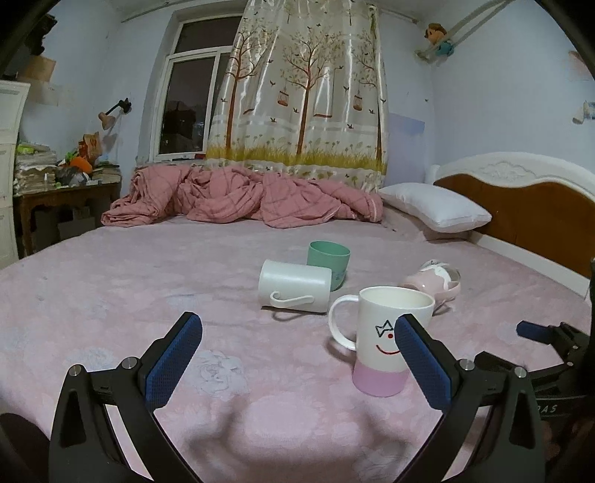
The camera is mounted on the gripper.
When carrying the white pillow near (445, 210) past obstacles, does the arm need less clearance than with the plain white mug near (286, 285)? no
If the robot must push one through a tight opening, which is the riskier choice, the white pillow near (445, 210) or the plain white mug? the white pillow
